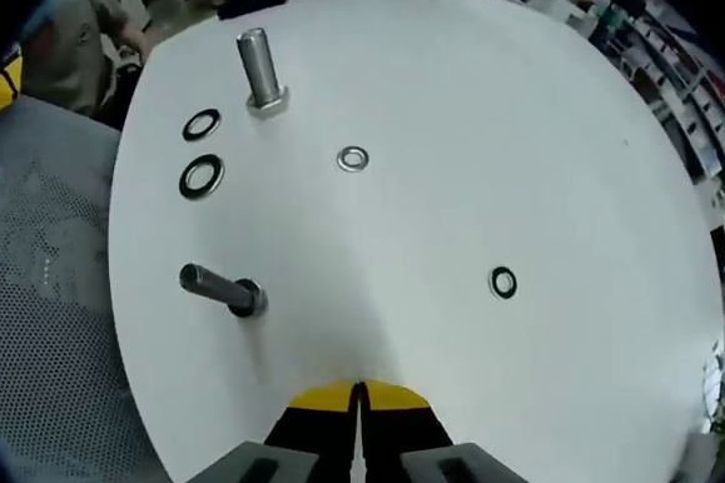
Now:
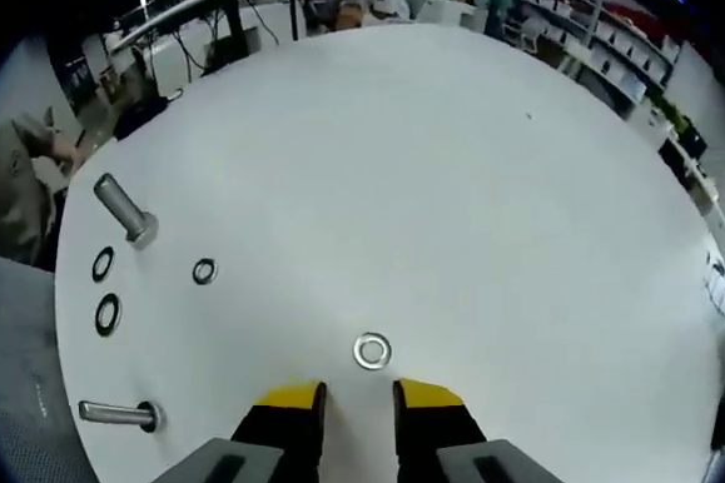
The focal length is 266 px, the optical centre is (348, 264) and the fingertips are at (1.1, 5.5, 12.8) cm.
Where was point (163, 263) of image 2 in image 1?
[294, 139]
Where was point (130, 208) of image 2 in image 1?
[268, 72]
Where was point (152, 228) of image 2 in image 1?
[284, 100]
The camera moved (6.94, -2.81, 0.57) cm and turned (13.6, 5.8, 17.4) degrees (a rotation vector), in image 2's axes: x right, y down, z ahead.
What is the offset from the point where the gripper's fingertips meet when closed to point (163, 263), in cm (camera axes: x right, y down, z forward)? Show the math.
In image 1: (294, 139)
Lens distortion: too large to triangulate
Depth ≈ 16.7 cm
Right of the camera ≈ -14.1 cm
Down from the camera ≈ -0.1 cm
From the fingertips = (right, down, depth) - fingertips = (-14.1, -0.1, 16.7) - (1.1, 5.5, 12.8) = (-15.2, -5.6, 3.9) cm
Between the fingers? no
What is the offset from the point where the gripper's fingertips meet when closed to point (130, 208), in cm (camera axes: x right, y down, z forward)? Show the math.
In image 1: (268, 72)
Lens distortion: too large to triangulate
Depth ≈ 14.9 cm
Right of the camera ≈ -16.7 cm
Down from the camera ≈ -4.3 cm
From the fingertips = (right, down, depth) - fingertips = (-16.7, -4.3, 14.9) - (1.1, 5.5, 12.8) = (-17.8, -9.8, 2.1) cm
Between the fingers? no
